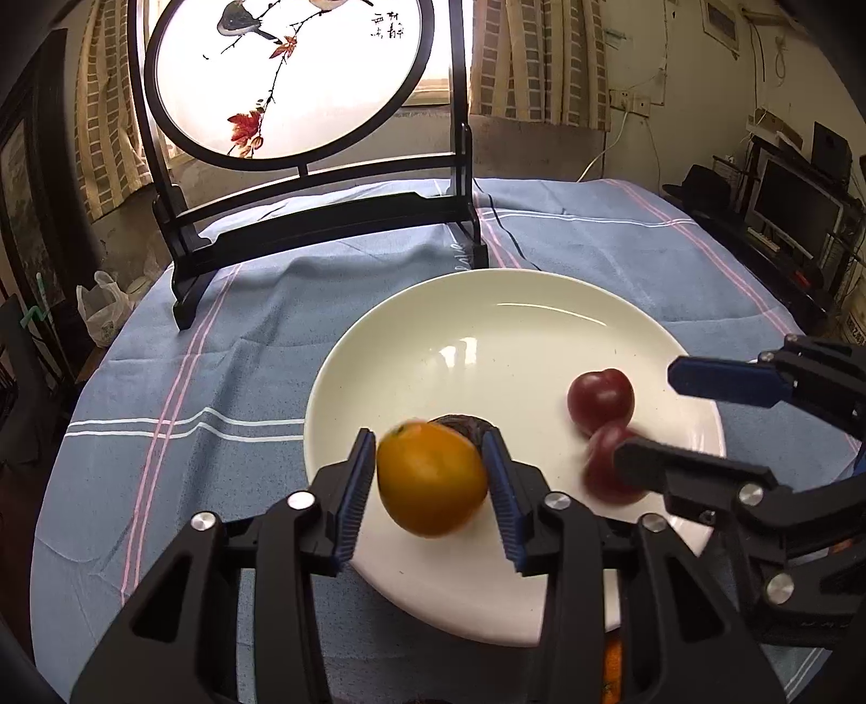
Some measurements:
1. A tray lid slides in from the camera's right side. Which is hidden first: the orange fruit at (431, 475) or the red tomato at (599, 397)?
(A) the red tomato (B) the orange fruit
A
2. Does moving the orange fruit at (431, 475) leftward, as the camera sees it, eat into the gap between it and the red tomato at (599, 397)?
(A) no (B) yes
A
